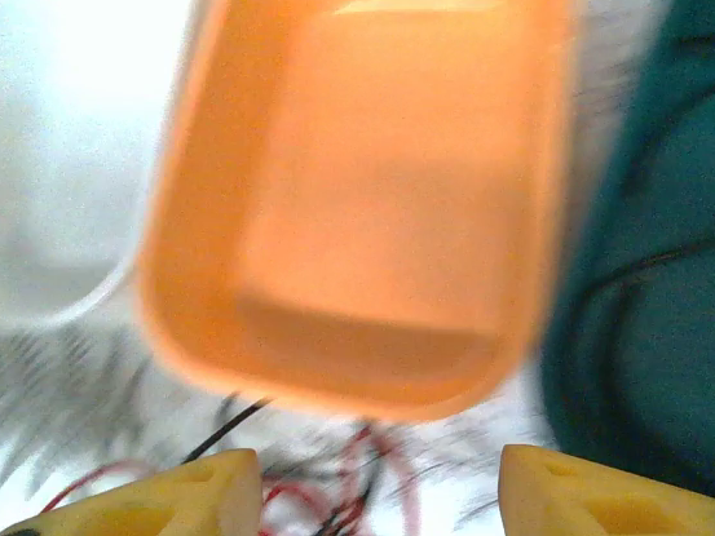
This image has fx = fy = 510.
What's the camera depth reading for the spot at (438,237)?
A. 7.9 cm
B. 25.0 cm
C. 11.6 cm
D. 17.1 cm
Answer:
B.
How far away from the viewer does the spot at (643,382) sit?
A. 67.4 cm
B. 37.7 cm
C. 21.1 cm
Answer:
C.
Range to the spot at (705,488)?
A. 19.4 cm
B. 28.4 cm
C. 13.3 cm
Answer:
A.
what is distance between the spot at (166,478) and the spot at (643,382)
A. 11.0 cm
B. 20.3 cm
C. 5.9 cm
Answer:
B.
Is it the spot at (709,60) or the spot at (166,478) that's closer to the camera?
A. the spot at (166,478)
B. the spot at (709,60)
Answer:
A.
How far back from the lens is the spot at (428,372)?
A. 14.6 cm
B. 23.3 cm
C. 37.0 cm
Answer:
B.
Between the spot at (389,419) and the spot at (705,488), what's the distance?
A. 29.0 cm
B. 19.8 cm
C. 9.3 cm
D. 13.6 cm
Answer:
D.
